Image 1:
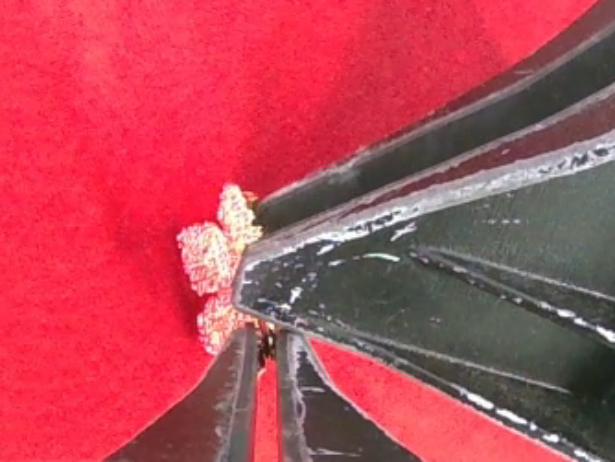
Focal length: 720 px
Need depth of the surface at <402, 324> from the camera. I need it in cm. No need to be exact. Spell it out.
Fourteen centimetres
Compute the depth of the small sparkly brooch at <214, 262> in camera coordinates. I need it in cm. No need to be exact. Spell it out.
Sixteen centimetres
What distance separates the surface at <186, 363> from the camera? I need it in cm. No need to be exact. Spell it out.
Seventeen centimetres
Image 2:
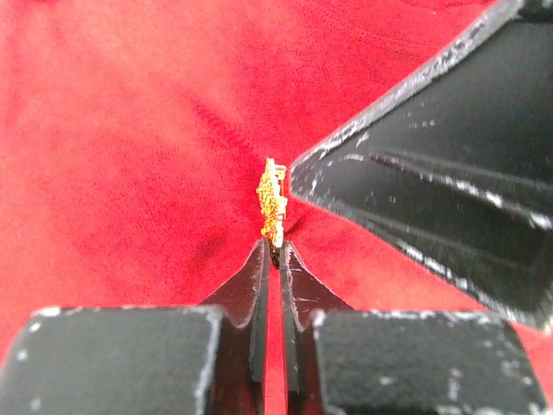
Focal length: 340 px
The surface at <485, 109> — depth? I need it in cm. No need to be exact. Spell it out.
Seven centimetres
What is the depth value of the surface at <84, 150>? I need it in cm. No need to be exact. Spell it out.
Seventeen centimetres
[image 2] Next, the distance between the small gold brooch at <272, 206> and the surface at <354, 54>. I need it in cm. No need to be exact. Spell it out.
Nine centimetres
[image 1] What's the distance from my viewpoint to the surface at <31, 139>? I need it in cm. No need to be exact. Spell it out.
Sixteen centimetres
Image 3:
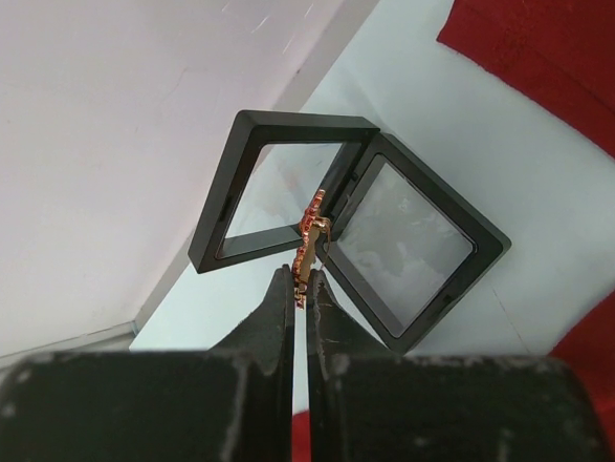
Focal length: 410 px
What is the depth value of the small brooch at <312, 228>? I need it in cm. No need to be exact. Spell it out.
Sixteen centimetres
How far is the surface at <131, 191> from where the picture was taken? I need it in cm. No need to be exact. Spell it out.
Twenty-six centimetres
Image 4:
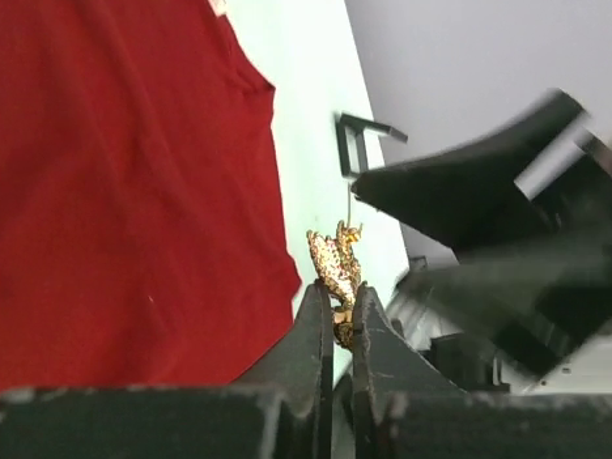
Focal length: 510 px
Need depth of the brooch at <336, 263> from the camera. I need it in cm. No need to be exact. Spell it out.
Fifteen centimetres
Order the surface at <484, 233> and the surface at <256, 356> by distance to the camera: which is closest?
The surface at <484, 233>
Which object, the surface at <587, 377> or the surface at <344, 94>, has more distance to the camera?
The surface at <344, 94>
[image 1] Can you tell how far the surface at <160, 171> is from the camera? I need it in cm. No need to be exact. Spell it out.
Seventeen centimetres
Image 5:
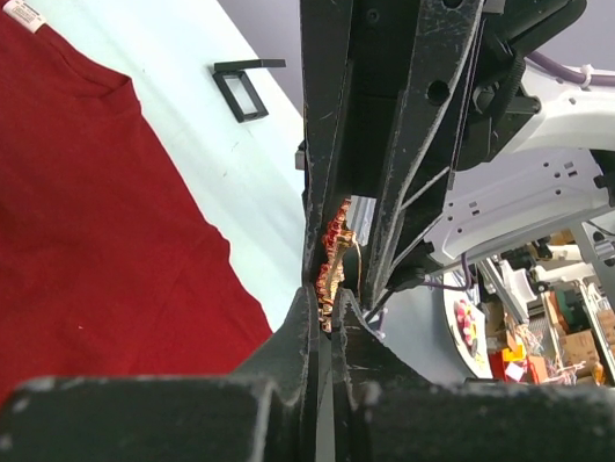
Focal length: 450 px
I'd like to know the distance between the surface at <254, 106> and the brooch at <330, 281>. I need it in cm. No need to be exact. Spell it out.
Fifty-four centimetres
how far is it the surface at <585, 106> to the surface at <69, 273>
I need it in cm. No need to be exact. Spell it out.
Forty centimetres
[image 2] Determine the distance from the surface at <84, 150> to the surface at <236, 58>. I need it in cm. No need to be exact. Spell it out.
Nine centimetres
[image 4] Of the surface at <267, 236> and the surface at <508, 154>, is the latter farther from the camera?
Nope
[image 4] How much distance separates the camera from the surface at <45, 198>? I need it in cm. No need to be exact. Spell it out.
Twenty-seven centimetres
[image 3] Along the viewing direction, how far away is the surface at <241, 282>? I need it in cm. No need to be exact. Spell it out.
Twenty-six centimetres
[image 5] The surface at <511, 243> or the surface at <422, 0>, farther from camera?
The surface at <511, 243>
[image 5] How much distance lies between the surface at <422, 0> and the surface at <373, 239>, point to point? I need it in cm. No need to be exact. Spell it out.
Nine centimetres
